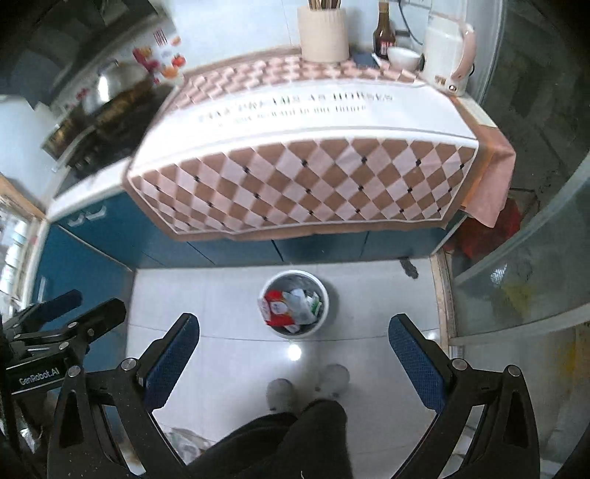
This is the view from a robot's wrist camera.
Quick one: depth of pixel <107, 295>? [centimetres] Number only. 104.0
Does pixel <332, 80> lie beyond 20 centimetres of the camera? Yes.
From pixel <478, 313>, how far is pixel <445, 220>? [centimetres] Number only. 52.9
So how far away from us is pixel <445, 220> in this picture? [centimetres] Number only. 59.2
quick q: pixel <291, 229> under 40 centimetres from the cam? No.
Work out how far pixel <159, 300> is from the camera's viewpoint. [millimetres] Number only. 1216
